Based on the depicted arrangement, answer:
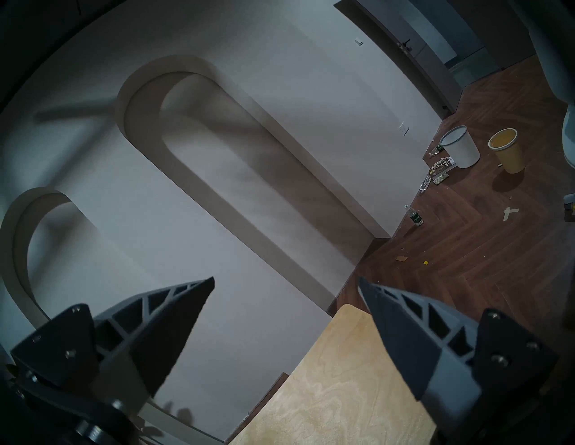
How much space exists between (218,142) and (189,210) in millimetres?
594

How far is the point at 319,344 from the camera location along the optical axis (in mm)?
399

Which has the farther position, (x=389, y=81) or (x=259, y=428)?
(x=389, y=81)

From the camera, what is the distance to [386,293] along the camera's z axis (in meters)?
0.09

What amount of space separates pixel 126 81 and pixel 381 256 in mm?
2187

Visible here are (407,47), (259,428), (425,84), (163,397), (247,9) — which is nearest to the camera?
(259,428)

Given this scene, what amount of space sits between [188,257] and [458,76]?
457.4 cm

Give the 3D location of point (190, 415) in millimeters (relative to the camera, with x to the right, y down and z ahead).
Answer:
(-670, 1378, 1305)

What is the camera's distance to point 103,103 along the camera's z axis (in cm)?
115.0

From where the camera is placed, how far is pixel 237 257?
4.371ft

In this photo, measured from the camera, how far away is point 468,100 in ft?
7.01

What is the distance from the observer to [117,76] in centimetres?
118.5

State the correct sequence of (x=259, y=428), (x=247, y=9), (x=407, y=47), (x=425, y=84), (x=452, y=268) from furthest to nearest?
1. (x=425, y=84)
2. (x=407, y=47)
3. (x=247, y=9)
4. (x=452, y=268)
5. (x=259, y=428)

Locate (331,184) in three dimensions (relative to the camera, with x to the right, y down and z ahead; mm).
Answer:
(363, -294, 1679)

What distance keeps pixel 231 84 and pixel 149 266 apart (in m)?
1.33

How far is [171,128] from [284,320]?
5.000 feet

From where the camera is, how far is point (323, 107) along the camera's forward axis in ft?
5.35

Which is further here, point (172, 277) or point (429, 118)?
point (429, 118)

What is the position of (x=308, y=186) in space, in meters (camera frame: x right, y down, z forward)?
(0.194, -0.293, 1.739)

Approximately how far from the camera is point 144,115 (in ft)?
4.59

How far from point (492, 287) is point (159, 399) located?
2.07m

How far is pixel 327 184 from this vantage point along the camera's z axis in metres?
1.71

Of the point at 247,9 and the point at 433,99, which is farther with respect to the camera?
the point at 433,99
